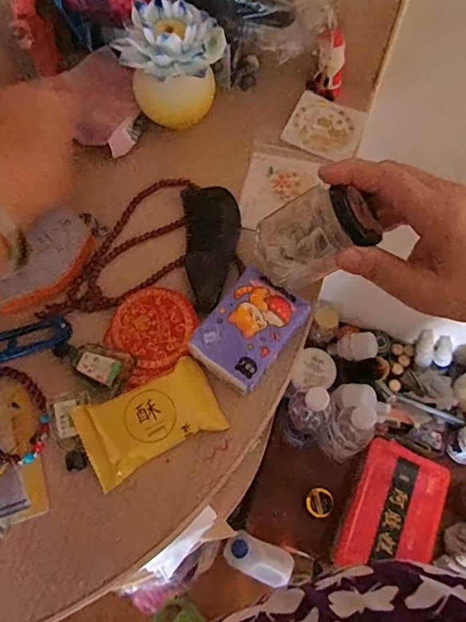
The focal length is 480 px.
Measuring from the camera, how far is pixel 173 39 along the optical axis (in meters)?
0.342

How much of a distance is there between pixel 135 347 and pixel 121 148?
0.180 metres

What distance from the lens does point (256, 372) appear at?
1.016ft

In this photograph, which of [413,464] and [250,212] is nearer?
[250,212]

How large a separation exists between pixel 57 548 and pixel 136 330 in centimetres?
14.2

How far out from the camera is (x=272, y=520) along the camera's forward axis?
77.7cm

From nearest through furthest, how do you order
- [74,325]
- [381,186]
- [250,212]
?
[381,186]
[74,325]
[250,212]

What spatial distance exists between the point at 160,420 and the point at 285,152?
253 mm

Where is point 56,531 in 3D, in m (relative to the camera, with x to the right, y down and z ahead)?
(-0.107, 0.133, 0.288)

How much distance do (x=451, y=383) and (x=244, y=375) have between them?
0.648 m

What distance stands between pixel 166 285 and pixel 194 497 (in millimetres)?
148

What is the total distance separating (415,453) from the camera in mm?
790

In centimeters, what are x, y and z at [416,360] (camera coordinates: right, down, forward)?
(33.1, 8.9, 86.3)

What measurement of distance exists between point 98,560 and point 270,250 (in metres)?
0.217

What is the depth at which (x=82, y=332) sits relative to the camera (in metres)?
0.336

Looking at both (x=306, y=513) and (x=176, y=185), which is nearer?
(x=176, y=185)

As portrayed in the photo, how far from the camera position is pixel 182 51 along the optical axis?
35.5 centimetres

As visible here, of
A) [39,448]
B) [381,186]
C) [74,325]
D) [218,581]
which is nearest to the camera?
[381,186]

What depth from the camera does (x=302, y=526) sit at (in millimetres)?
770

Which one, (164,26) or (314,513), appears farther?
(314,513)

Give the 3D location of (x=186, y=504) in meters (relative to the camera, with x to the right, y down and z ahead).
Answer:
(-0.030, 0.122, 0.303)

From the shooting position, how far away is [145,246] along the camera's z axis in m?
0.372

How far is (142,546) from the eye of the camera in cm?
28.9
